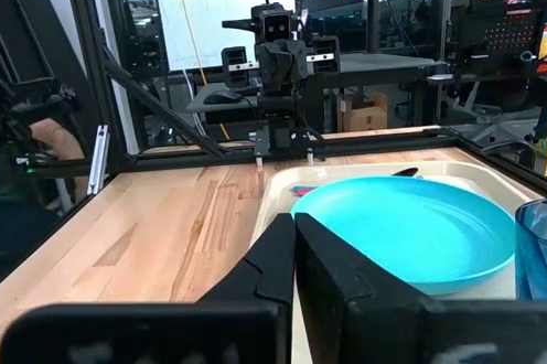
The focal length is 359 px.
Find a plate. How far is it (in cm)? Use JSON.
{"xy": [410, 229], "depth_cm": 44.1}
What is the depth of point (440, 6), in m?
3.319
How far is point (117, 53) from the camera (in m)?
3.504
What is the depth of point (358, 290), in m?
0.061
